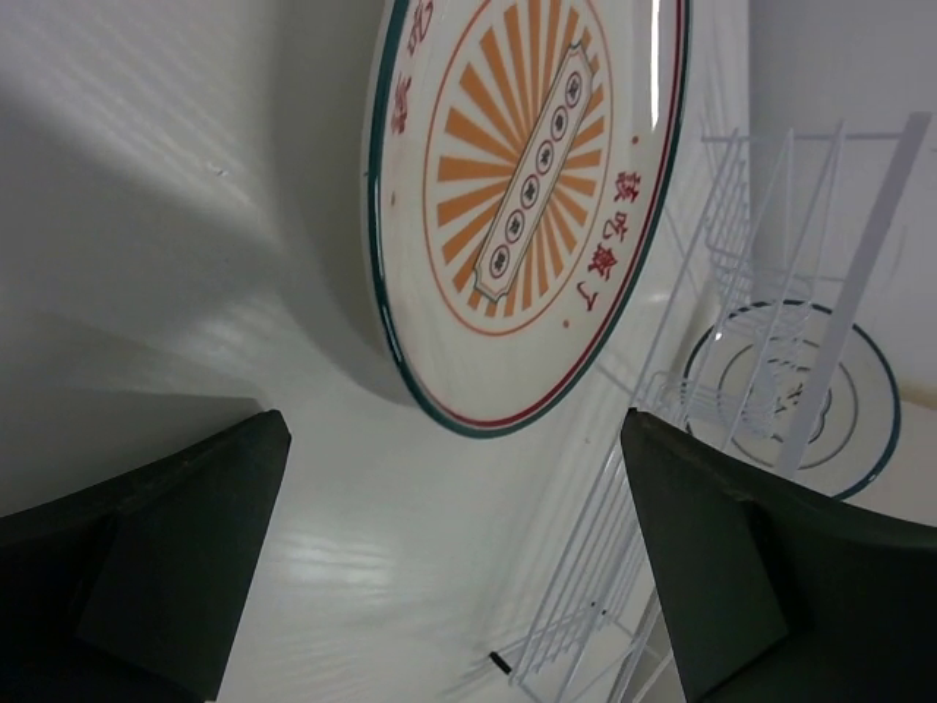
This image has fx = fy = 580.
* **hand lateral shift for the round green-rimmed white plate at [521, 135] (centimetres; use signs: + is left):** -2.4
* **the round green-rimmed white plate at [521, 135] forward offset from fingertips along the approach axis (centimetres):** 10.2
